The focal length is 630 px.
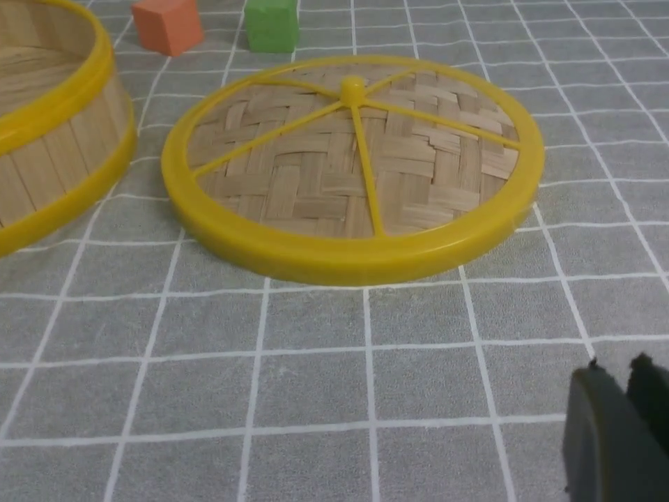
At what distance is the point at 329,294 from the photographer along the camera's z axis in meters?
0.31

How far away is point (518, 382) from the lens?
262mm

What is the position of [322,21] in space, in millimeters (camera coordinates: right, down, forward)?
(-10, -200, 560)

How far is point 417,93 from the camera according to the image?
394 millimetres

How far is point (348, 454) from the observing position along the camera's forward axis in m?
0.24

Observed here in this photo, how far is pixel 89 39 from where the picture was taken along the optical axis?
427 mm

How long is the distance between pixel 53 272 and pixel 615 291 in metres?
0.28

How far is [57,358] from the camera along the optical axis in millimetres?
290

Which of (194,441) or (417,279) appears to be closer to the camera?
(194,441)

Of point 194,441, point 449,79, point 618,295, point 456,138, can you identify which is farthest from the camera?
point 449,79

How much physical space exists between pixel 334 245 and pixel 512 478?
0.439 feet

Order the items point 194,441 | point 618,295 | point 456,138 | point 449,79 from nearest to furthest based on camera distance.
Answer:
point 194,441 → point 618,295 → point 456,138 → point 449,79

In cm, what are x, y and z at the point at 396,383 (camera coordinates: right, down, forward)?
(2.6, 5.6, 26.6)

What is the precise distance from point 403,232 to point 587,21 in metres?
0.34

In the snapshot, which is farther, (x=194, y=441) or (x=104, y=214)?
(x=104, y=214)

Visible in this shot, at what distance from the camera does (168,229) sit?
35.4 cm

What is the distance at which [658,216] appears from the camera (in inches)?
13.31

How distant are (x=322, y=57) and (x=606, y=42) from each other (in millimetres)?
228

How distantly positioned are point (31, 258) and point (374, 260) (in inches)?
7.13

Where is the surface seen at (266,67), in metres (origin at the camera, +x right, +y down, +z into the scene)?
(-0.052, -0.142, 0.498)

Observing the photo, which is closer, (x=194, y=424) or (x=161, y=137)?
(x=194, y=424)

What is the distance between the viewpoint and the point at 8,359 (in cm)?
29.1

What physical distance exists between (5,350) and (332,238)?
0.16m
